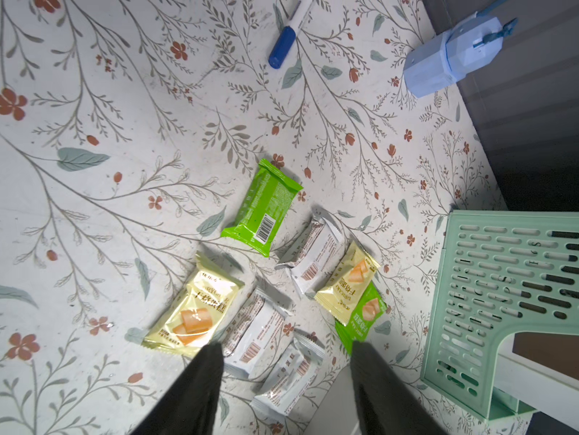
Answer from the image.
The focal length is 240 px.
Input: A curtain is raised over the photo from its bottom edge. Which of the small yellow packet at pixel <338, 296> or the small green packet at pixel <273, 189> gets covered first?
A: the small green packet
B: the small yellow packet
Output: B
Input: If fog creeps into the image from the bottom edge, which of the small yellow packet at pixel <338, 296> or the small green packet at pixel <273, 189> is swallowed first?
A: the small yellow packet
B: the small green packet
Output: A
